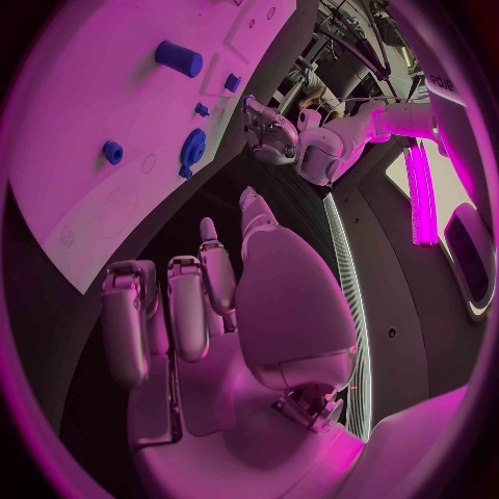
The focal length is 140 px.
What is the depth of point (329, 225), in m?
2.00
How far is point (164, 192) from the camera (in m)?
0.22
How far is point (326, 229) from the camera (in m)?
1.91
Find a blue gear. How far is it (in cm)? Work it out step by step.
Location: (192, 150)
Edges: (179, 175), (202, 130)
Span in pixels = √((202 − 179)² + (175 − 130)²) = 51 px
True span ≈ 7.6 cm
Distance from the camera = focal length × true span ÷ span in pixels = 140 × 7.6 ÷ 51 = 20.9 cm
